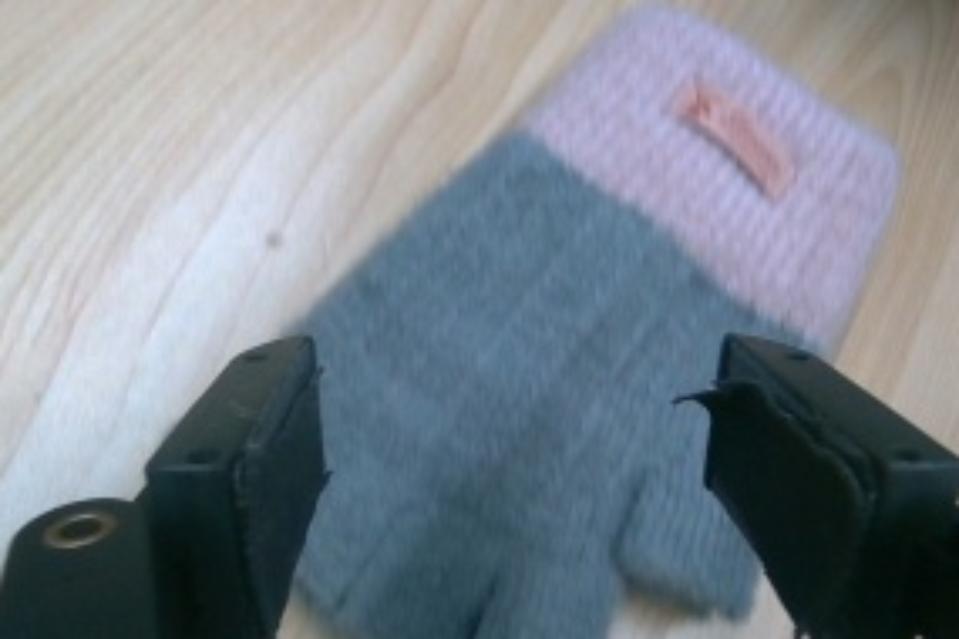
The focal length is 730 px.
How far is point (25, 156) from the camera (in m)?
0.173
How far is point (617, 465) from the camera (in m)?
0.155
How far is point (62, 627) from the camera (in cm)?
6.0
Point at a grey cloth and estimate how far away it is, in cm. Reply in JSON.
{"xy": [519, 327], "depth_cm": 16.1}
